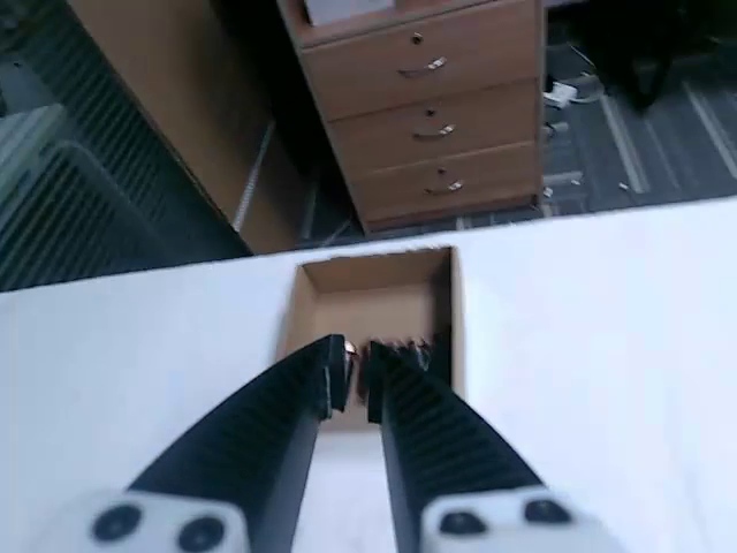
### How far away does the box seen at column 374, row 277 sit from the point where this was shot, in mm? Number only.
497

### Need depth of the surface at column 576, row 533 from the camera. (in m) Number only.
0.072

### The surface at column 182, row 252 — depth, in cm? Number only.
133.9

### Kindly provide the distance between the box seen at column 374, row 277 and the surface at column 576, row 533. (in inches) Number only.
16.8

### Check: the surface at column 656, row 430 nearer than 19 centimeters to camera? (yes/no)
no

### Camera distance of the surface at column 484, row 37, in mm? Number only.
1099

